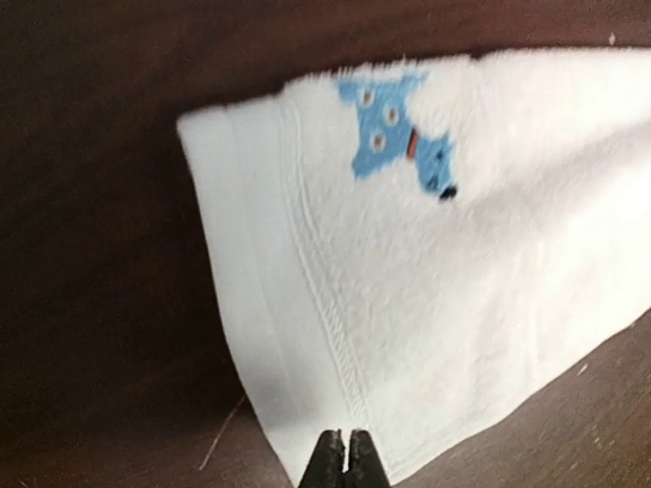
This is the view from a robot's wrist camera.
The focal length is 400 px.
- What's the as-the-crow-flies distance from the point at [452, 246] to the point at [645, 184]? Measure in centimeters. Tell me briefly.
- The real-world distance between the point at [452, 246] and the point at [645, 184] is approximately 11.1 cm.
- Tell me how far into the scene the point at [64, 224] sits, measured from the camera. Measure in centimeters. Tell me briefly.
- Relative to the camera, the point at [64, 224] sits at a depth of 10.6 cm.
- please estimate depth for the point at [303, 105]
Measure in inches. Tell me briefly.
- The camera sees the point at [303, 105] at a depth of 4.6 in.
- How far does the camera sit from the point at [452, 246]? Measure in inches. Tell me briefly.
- In camera coordinates, the point at [452, 246] has a depth of 4.9 in.
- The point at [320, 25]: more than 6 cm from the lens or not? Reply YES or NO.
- YES
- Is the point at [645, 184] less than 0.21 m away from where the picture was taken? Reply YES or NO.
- YES
